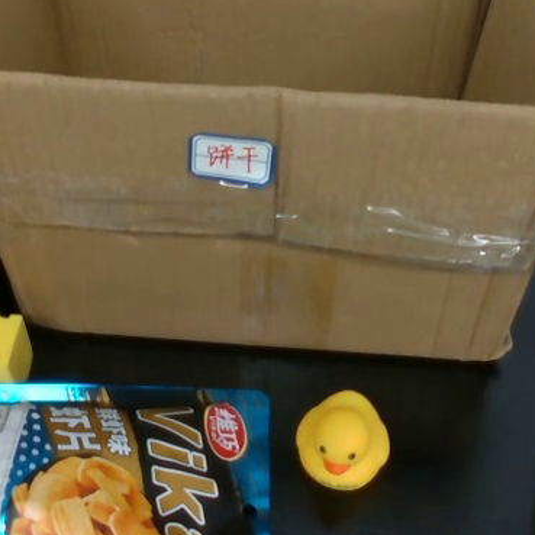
Q: What would a ruler say the white label at pixel <231, 160> is, lengthwise?
[A] 2.4 in
[B] 0.9 in
[C] 1.5 in
A: [C] 1.5 in
